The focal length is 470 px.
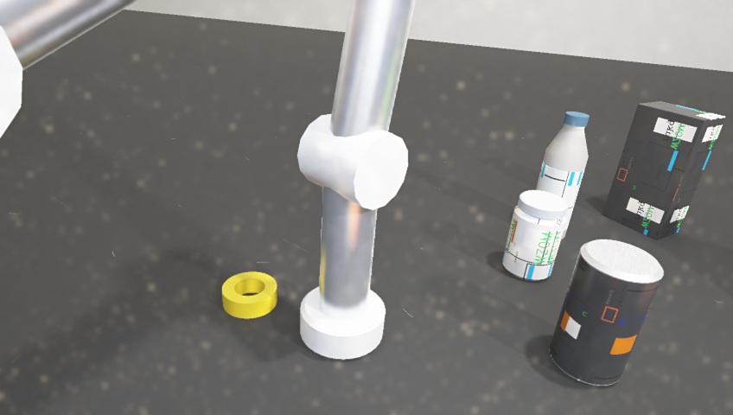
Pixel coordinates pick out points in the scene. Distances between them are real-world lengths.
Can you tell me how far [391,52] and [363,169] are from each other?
0.291 ft

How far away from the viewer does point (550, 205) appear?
54.7 centimetres

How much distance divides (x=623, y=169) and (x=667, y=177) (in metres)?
0.07

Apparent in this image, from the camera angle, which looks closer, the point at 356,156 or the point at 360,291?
the point at 356,156

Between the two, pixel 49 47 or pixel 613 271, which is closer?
pixel 49 47

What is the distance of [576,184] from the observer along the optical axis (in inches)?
25.61

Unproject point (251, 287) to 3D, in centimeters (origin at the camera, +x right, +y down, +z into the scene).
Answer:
(-12.7, 8.8, 51.8)

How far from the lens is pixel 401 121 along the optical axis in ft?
3.98

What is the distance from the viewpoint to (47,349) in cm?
42.4

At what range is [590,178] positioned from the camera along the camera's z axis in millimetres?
933

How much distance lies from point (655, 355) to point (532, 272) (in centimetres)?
15.0

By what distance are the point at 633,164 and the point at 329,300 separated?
54.9cm

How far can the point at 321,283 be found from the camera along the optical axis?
436 mm

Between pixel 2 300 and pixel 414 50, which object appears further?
pixel 414 50

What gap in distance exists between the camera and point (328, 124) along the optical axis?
38.4 cm

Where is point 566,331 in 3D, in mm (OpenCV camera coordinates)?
(184, 114, 432)

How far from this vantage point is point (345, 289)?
0.42 m

